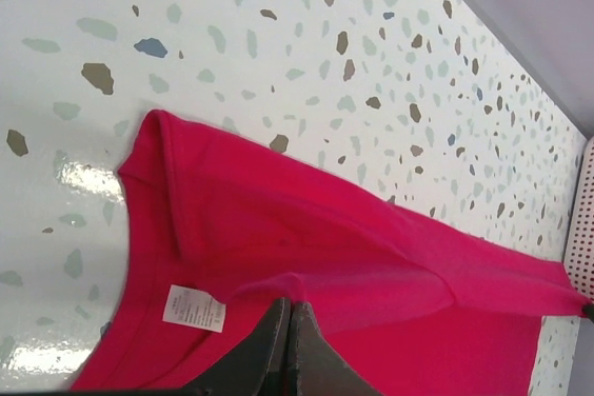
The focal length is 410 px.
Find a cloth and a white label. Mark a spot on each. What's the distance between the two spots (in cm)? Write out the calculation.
Cloth: at (245, 240), depth ≈ 29.4 cm
White label: at (189, 307), depth ≈ 27.9 cm
Offset in the image plane ≈ 5.8 cm
Depth offset = 29.4 − 27.9 = 1.5 cm
Distance = √(offset in the image plane² + depth offset²) = √(5.8² + 1.5²) = 6.0 cm
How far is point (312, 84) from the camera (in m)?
0.34
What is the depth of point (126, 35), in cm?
24.5
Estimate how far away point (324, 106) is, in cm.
34.6
